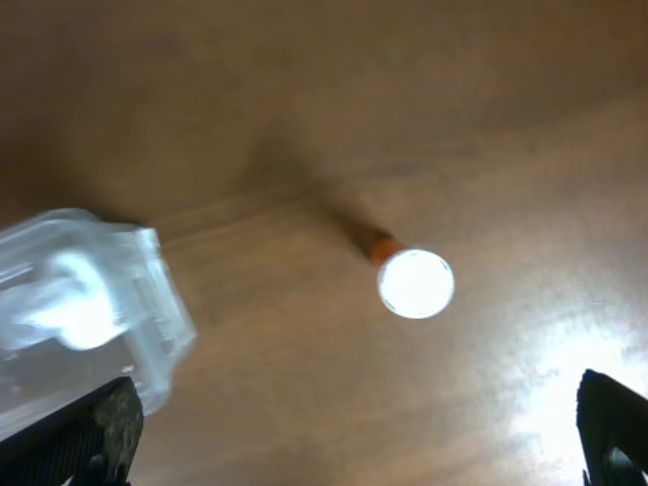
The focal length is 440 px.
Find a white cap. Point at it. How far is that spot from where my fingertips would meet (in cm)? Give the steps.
Where the fingertips would meet: pixel (340, 402), depth ≈ 9.5 cm
White cap: pixel (416, 274), depth ≈ 21.6 cm
Ahead = object depth - fingertip depth = 21.6 - 9.5 = 12.1 cm
Right of the fingertips ≈ 3.7 cm
Down from the fingertips ≈ -1.9 cm
Total distance = √(ahead² + right² + down²) = √(12.1² + 3.7² + (-1.9)²) = 12.8 cm
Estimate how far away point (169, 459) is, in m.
0.367
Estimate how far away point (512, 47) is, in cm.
34.3
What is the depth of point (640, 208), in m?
0.352
